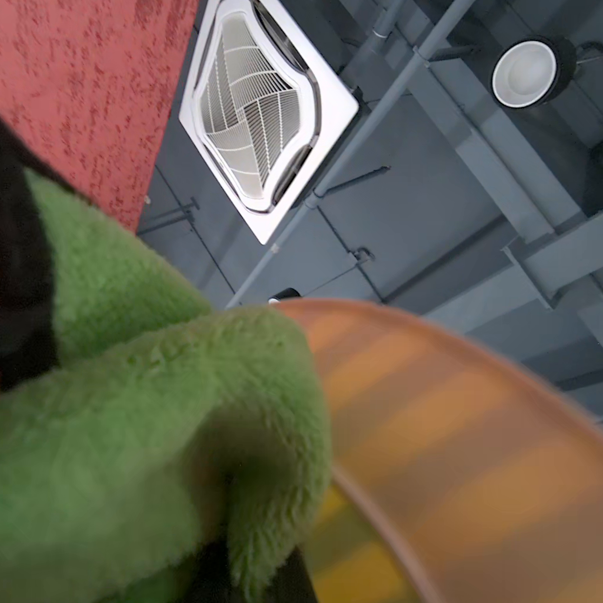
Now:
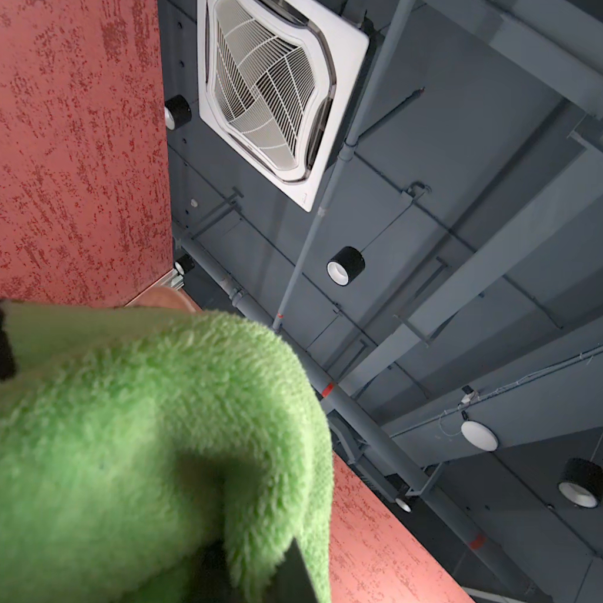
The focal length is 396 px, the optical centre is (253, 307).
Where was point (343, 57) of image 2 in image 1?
[332, 114]
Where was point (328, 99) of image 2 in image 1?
[308, 147]
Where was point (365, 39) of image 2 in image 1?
[355, 105]
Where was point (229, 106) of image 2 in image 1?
[211, 119]
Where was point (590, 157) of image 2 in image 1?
[514, 273]
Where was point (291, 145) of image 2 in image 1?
[262, 177]
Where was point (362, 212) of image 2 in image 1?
[310, 259]
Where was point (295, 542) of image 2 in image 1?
on the gripper
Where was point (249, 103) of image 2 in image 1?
[232, 123]
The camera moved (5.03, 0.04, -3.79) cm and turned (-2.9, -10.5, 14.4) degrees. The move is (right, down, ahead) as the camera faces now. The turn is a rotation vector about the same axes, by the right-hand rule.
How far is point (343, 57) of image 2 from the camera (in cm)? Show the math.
Same point in image 1: (332, 114)
Lens distortion: small, but non-square pixels can throw off triangulation
Depth ~ 159.5 cm
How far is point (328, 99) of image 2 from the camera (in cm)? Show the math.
Same point in image 1: (308, 147)
Lens distortion: small, but non-square pixels can throw off triangulation
Depth ~ 175.5 cm
